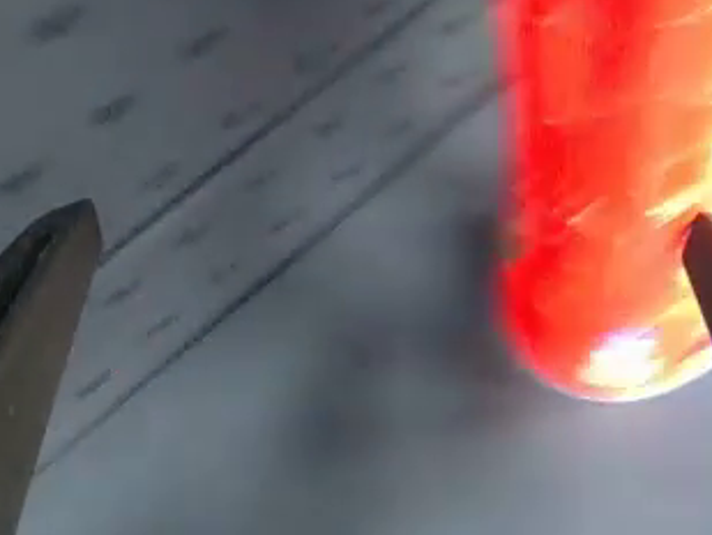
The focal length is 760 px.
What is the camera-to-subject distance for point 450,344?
0.222 metres

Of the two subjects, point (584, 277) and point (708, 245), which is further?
point (584, 277)

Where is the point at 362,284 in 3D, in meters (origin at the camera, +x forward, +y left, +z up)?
(0.235, -0.002, -0.005)

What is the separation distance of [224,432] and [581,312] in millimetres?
104

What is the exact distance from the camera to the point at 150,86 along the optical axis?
166 millimetres

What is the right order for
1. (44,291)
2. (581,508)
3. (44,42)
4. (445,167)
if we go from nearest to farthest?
(44,291)
(44,42)
(581,508)
(445,167)

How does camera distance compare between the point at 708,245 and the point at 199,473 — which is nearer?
the point at 708,245

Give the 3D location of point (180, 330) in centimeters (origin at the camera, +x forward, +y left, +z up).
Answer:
(22.2, 5.1, -1.9)

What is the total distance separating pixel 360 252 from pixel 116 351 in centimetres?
8.0

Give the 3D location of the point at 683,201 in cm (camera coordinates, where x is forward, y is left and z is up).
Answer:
(14.8, -6.3, 1.3)

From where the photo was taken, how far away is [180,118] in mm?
177

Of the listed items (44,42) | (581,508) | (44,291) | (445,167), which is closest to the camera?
(44,291)

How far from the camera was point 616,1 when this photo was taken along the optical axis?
11.6 centimetres

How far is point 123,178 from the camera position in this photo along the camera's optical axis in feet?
0.576

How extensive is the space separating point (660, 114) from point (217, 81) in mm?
98

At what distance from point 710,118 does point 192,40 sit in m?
0.105

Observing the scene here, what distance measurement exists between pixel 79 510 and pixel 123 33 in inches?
5.19

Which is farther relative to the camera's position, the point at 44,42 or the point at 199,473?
the point at 199,473

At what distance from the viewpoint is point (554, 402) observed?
210 mm

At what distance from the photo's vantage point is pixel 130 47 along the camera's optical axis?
156 millimetres

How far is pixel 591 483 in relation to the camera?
0.650 ft

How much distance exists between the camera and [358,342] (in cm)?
22.6

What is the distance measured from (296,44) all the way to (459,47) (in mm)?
67
